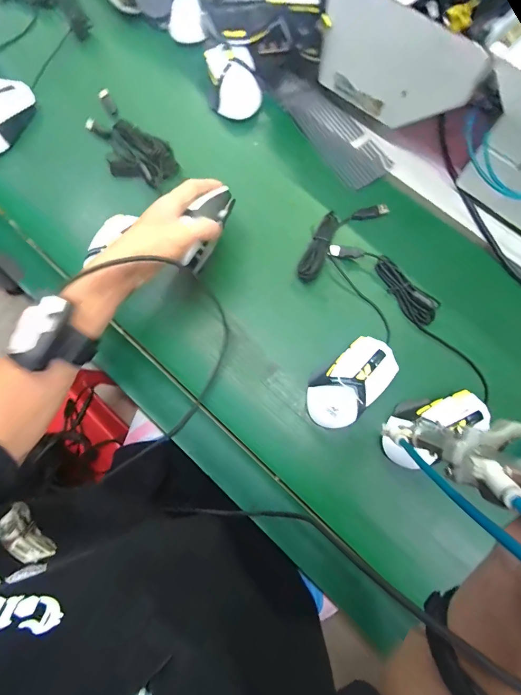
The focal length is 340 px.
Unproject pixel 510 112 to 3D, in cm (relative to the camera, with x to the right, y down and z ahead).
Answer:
(26.7, -24.9, 37.7)

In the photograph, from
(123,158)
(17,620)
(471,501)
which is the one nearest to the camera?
(471,501)

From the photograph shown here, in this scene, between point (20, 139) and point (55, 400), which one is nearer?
point (55, 400)

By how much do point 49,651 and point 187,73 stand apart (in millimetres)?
705

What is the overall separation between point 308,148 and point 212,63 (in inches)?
7.09

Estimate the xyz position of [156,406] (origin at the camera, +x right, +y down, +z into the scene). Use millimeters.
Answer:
(-129, 75, 422)

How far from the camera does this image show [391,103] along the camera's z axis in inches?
18.25

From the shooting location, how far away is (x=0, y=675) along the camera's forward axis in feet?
0.54

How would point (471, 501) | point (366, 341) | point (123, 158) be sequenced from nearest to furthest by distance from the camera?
1. point (471, 501)
2. point (366, 341)
3. point (123, 158)

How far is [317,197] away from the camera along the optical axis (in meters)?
0.54

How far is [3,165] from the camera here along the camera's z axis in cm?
54.1

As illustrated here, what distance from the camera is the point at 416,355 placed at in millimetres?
429

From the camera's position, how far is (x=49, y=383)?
13.53 inches

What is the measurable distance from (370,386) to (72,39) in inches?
28.42

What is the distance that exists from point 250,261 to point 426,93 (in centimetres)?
30.8

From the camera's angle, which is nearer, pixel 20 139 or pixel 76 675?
pixel 76 675

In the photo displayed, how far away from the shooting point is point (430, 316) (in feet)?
1.42

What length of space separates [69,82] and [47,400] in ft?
1.72

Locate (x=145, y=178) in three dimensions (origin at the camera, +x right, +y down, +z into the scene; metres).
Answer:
(-0.163, -0.237, 0.500)

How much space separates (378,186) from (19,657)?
58.4 cm

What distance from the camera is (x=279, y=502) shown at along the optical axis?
0.37 metres

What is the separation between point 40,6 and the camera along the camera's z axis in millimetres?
611

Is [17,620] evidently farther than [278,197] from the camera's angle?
No
